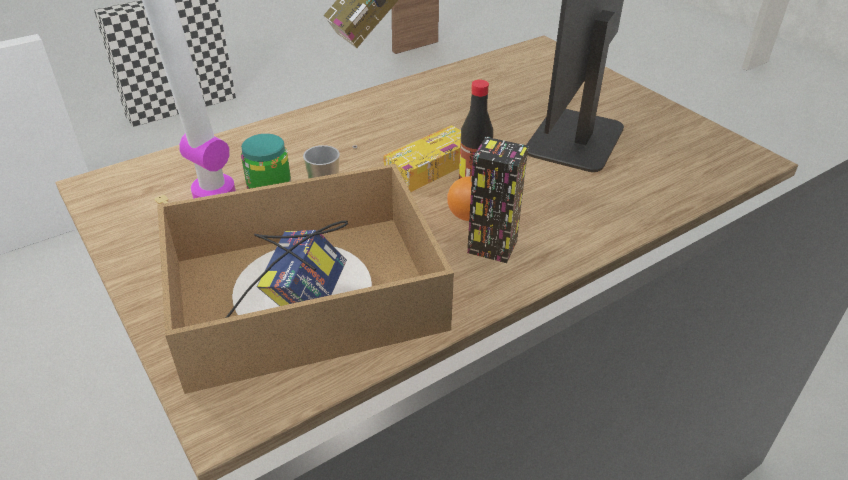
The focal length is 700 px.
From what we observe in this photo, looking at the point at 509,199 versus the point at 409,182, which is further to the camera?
the point at 409,182

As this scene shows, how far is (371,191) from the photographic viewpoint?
1.242 meters

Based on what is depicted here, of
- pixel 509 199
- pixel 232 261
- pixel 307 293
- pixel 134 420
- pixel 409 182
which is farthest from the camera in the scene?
pixel 134 420

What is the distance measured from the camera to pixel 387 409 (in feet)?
2.339

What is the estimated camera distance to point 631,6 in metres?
4.351

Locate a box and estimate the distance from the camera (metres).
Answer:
[496, 198], 1.135 metres

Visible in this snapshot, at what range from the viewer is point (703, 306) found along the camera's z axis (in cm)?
101.1

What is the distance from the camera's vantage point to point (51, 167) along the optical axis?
2.427m

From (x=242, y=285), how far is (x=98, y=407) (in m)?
1.134

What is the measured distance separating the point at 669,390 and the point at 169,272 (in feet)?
2.608

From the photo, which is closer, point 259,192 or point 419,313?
point 419,313

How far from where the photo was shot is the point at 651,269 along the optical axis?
0.881m

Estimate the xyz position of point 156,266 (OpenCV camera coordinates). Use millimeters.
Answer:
(-456, 45, 1198)

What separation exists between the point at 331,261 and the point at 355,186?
0.629 ft

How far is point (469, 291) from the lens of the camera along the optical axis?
1.156 metres

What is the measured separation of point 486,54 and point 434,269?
0.957 metres

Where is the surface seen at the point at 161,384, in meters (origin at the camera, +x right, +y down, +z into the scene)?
(-0.375, 0.206, 1.003)

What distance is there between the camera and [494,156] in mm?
1103
